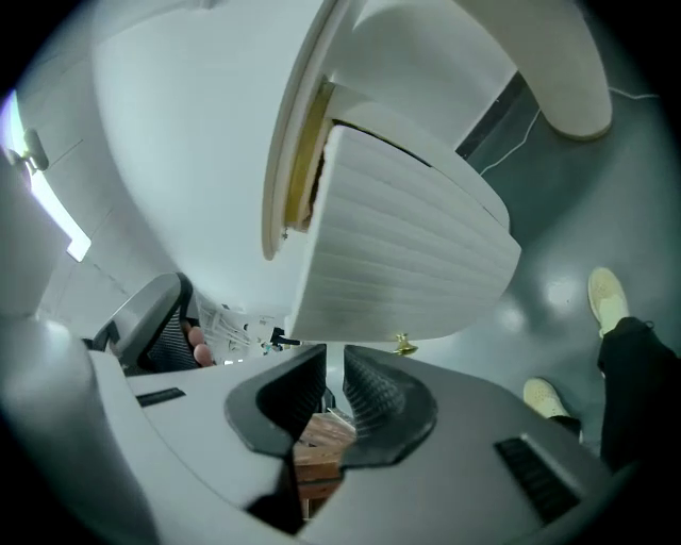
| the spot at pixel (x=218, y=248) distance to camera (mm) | 1299 |
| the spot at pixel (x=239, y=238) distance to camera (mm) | 1193 |
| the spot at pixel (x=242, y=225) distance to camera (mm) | 1064 |
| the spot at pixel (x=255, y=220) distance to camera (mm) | 1036 |
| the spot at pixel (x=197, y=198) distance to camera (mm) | 819 |
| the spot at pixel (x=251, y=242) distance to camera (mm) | 1232 |
